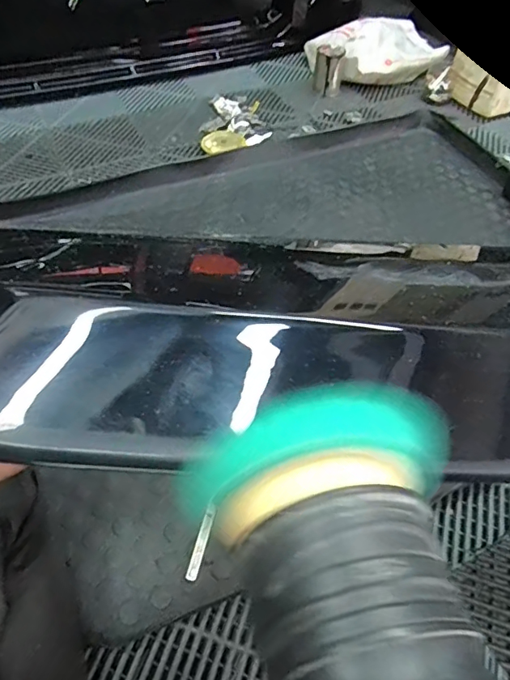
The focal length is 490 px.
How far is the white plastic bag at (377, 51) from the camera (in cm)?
137.1
